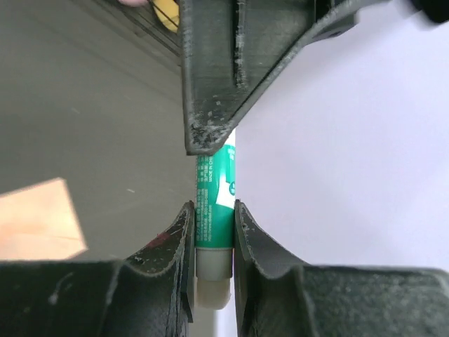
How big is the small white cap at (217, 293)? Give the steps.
Physical size ≈ 1.5 cm
Edges: (197, 293), (229, 294)
Size in the image = √((229 - 197)² + (294 - 293)²) = 32 px
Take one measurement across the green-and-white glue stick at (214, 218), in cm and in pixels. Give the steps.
Physical size ≈ 1.8 cm
Edges: (195, 218), (233, 219)
Size in the image = √((233 - 195)² + (219 - 218)²) = 38 px
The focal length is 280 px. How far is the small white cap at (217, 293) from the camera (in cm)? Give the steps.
Depth = focal length × physical size / size in the image = 280 × 1.5 / 32 = 13.1 cm
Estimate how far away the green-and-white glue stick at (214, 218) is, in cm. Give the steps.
Depth = focal length × physical size / size in the image = 280 × 1.8 / 38 = 13.3 cm
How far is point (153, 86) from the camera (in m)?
0.561
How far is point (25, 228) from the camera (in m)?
0.346
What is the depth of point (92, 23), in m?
0.447
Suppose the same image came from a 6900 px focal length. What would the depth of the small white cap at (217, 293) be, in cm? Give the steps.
Depth = focal length × physical size / size in the image = 6900 × 1.5 / 32 = 323.4 cm
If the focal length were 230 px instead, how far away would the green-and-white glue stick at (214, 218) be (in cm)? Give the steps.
Depth = focal length × physical size / size in the image = 230 × 1.8 / 38 = 10.9 cm
